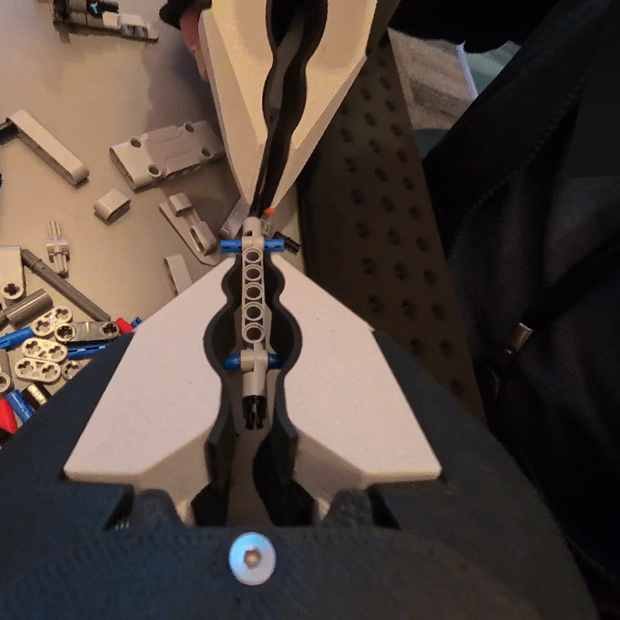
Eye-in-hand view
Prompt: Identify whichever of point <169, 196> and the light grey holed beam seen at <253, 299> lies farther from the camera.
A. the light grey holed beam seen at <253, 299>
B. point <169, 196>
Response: B

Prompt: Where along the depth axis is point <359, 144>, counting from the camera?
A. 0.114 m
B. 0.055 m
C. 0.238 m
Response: C

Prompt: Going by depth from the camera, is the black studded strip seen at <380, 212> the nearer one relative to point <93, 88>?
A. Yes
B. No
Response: B

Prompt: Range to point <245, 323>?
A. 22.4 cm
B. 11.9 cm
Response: B

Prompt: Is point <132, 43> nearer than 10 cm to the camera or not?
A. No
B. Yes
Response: A

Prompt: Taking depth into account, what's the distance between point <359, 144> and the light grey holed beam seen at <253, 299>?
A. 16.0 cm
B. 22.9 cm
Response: A

